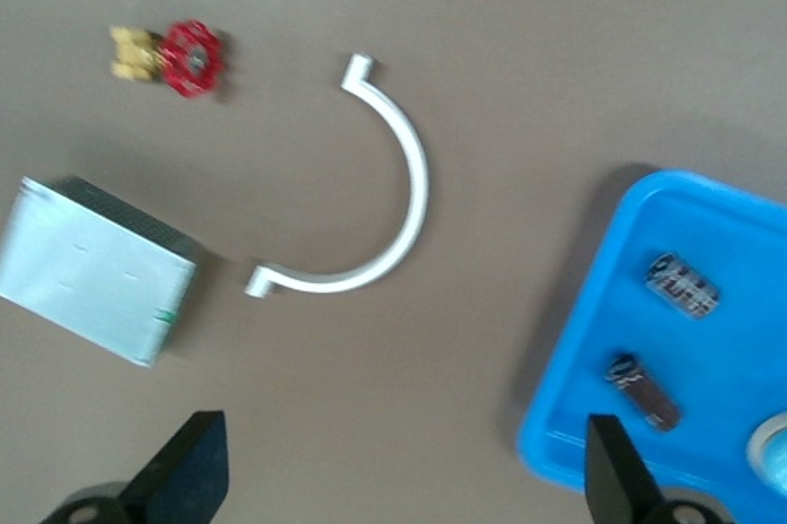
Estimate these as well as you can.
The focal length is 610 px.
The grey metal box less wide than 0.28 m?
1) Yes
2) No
1) Yes
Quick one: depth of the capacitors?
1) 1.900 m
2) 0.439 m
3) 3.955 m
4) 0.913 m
2) 0.439 m
